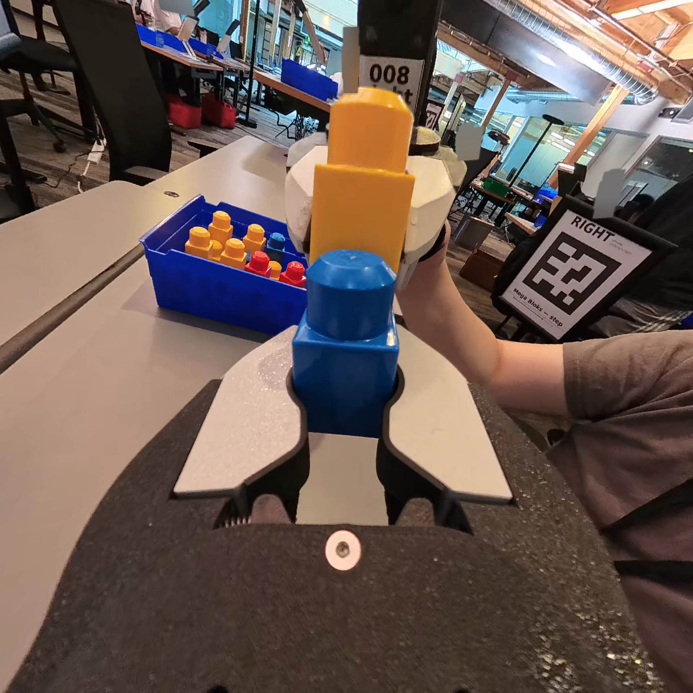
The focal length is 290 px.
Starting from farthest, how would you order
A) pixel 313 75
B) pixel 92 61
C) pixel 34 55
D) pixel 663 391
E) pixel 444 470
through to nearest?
pixel 34 55 → pixel 313 75 → pixel 92 61 → pixel 663 391 → pixel 444 470

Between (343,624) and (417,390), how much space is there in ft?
0.20

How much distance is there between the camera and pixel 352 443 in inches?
14.33

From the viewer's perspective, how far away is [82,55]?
0.84m

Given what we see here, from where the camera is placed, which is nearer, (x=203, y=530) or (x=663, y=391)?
(x=203, y=530)

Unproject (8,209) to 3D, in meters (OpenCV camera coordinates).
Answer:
(-1.638, -0.662, 1.409)

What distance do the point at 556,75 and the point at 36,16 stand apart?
262.54 inches

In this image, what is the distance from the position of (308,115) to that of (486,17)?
5.08 metres

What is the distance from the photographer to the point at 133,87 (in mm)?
1058

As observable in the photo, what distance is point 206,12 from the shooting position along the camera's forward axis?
4.26m

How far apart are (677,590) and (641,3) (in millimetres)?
6481

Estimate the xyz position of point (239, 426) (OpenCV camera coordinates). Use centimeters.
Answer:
(-2.8, 2.1, 7.7)

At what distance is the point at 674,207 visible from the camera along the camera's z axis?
133.5 cm

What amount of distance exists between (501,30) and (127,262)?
6709 millimetres

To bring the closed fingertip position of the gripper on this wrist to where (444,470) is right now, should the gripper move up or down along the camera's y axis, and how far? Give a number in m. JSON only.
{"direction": "down", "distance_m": 0.036}

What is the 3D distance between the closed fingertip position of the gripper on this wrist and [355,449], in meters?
0.26

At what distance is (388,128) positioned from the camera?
8.5cm

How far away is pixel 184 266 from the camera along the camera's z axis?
0.37 meters

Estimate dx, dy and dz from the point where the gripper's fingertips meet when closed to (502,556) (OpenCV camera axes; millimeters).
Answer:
(27, 44, -95)

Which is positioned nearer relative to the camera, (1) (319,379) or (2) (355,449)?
(1) (319,379)

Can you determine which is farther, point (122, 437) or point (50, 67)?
point (50, 67)

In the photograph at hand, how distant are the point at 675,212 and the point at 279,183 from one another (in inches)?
69.89

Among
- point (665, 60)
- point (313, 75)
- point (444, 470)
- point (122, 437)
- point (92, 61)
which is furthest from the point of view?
point (665, 60)

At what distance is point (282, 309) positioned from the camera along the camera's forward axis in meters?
0.42

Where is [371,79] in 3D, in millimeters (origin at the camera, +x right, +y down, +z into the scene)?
(16, -167, 182)

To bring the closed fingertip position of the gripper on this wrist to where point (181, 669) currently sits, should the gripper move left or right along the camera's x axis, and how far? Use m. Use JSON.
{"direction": "left", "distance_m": 0.021}

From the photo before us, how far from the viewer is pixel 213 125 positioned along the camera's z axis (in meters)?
4.29
